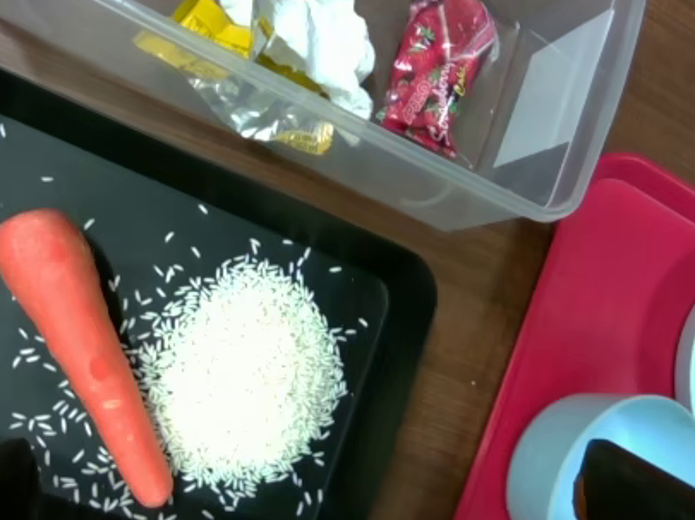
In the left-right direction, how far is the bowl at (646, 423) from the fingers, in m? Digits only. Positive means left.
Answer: -0.195
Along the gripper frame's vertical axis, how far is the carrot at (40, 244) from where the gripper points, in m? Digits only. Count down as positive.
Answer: 0.025
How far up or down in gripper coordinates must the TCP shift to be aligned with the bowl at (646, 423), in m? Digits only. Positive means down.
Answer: 0.149
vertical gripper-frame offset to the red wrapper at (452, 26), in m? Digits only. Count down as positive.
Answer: -0.058
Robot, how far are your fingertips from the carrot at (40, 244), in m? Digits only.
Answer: 0.196
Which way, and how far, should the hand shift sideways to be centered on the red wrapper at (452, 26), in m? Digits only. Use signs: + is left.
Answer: -0.080
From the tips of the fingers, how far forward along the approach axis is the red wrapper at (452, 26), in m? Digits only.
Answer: 0.277
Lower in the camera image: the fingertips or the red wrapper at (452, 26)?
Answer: the fingertips
